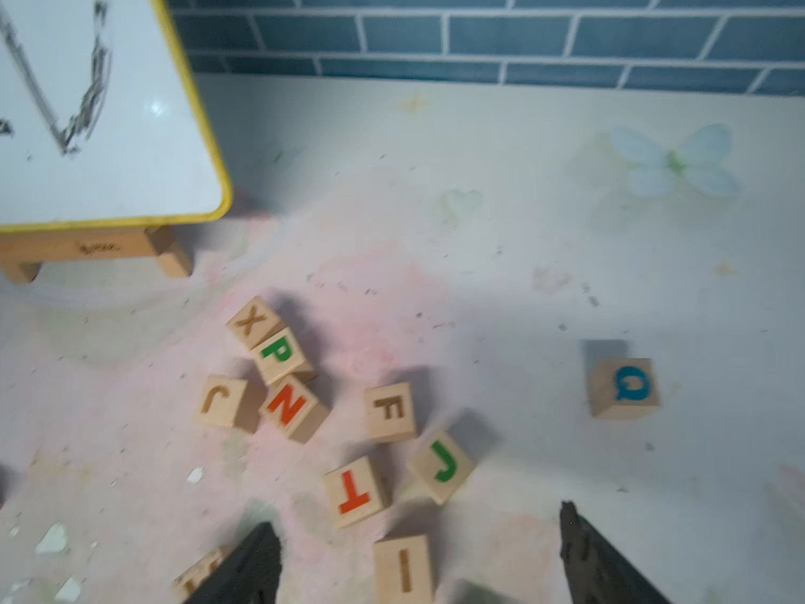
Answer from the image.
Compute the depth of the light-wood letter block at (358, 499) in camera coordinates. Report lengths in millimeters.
about 209 millimeters
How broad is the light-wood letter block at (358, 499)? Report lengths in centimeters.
about 3.1 centimeters
